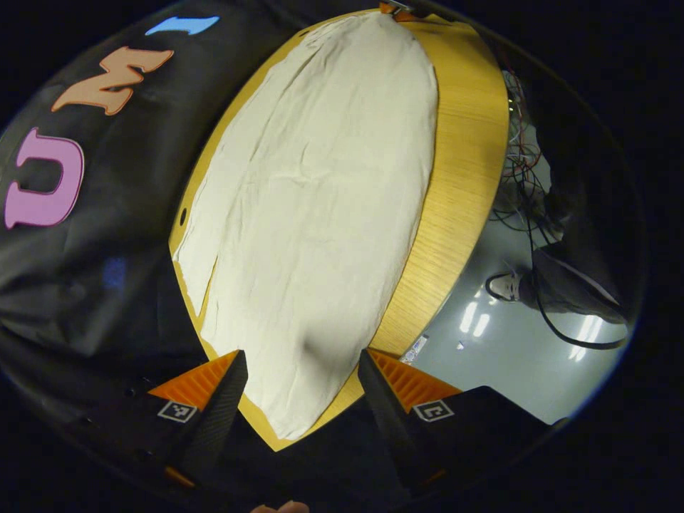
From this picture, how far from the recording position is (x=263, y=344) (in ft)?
0.652

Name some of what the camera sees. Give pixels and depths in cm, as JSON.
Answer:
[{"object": "cream trousers", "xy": [311, 214], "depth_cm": 18.6}, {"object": "wooden tabletop", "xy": [462, 178], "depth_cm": 11.9}]

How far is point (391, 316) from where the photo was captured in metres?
0.135

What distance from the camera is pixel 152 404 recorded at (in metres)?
0.048

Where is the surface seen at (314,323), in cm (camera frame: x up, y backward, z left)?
(-5.8, -16.6, 2.0)

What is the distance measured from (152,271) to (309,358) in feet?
2.200

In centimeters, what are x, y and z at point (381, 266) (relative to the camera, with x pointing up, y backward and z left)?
(-0.7, -14.3, -2.5)

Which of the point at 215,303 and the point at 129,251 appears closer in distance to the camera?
the point at 215,303

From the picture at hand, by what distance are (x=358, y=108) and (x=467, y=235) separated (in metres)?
0.159

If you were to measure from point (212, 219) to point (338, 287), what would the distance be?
0.285m

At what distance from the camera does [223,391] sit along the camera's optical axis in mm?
82

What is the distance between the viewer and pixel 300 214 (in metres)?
0.194

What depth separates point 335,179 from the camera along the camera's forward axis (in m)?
0.175

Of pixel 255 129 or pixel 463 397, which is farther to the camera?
pixel 255 129

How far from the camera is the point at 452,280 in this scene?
11.8 centimetres

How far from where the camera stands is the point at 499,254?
30.57 inches

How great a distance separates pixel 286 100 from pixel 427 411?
1.249 ft

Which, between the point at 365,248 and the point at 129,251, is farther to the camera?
the point at 129,251
